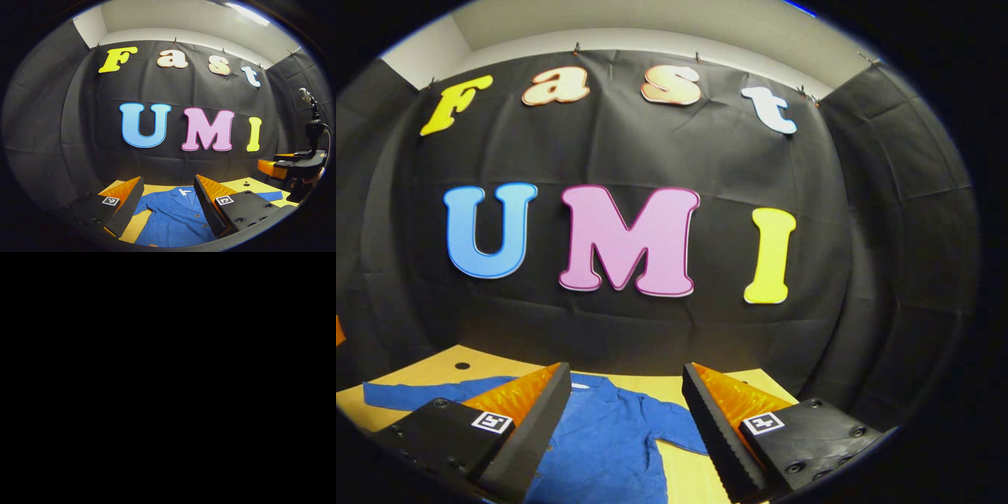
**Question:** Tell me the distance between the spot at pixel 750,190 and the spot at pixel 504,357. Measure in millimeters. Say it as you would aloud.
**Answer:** One thousand eleven millimetres

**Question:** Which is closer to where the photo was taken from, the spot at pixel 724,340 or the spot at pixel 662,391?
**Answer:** The spot at pixel 662,391

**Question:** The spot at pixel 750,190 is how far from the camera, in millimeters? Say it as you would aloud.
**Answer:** Six hundred sixty-four millimetres

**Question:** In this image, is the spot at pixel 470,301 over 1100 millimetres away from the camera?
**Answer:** No

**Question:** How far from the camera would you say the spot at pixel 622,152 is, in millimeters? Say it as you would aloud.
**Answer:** Five hundred ninety-two millimetres

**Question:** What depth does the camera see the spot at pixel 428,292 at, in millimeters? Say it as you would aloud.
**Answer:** Four hundred seventy-six millimetres

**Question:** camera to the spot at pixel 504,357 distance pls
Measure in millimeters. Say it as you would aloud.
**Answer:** Five hundred eighty-one millimetres

